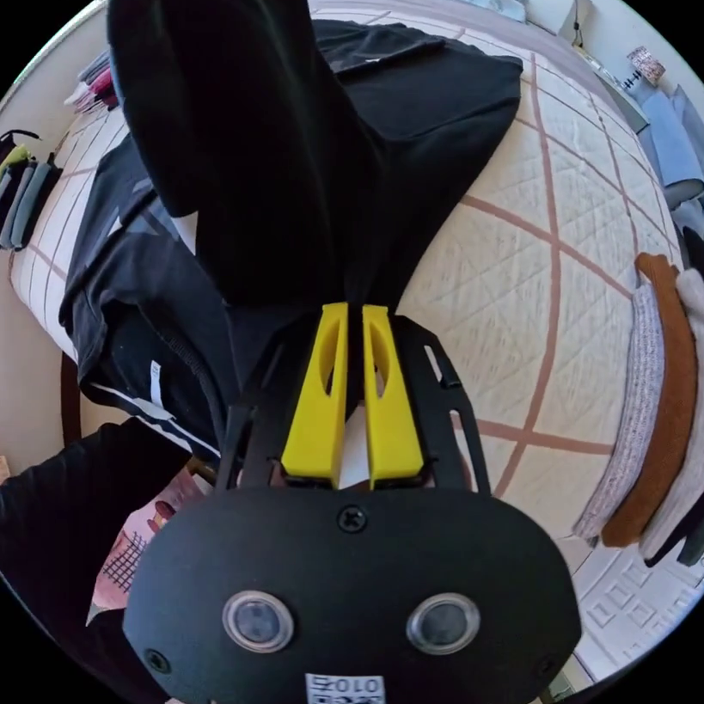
the point at (222, 364) depth value = 0.17 m
the point at (451, 223) depth value = 0.17 m
the point at (198, 427) depth value = 0.18 m
the point at (508, 215) depth value = 0.17 m
the point at (538, 418) depth value = 0.17 m
